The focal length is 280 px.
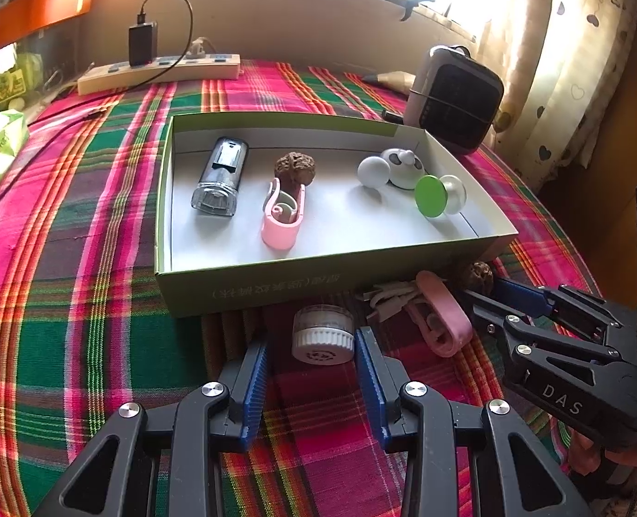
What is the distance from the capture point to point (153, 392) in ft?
0.317

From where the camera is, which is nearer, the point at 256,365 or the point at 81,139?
the point at 256,365

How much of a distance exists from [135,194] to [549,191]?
116.8cm

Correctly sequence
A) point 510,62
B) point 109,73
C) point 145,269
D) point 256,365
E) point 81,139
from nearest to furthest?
point 256,365, point 145,269, point 81,139, point 109,73, point 510,62

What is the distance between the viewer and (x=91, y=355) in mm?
95

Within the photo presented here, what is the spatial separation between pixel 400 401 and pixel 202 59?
459 mm

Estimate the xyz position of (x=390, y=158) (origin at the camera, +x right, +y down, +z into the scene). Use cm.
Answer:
(6.2, -8.6, 22.8)

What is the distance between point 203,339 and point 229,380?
43mm

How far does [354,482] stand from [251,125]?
0.236 meters

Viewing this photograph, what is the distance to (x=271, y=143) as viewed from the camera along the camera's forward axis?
8.61 inches

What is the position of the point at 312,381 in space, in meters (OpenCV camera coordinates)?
(-0.003, 0.055, 0.120)

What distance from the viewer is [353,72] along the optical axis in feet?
1.762

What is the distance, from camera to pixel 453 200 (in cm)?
20.8

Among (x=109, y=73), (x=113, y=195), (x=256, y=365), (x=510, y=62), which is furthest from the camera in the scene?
(x=510, y=62)

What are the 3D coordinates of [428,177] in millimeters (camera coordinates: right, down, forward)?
(85, -63, 203)

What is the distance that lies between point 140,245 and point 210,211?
47mm

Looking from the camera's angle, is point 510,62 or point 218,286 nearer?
point 218,286

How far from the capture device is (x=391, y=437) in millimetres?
64

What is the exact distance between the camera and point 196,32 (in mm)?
384

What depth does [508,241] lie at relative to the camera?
185mm

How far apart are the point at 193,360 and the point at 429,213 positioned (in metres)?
0.191

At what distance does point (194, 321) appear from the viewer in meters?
0.123

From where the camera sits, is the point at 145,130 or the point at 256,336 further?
the point at 145,130
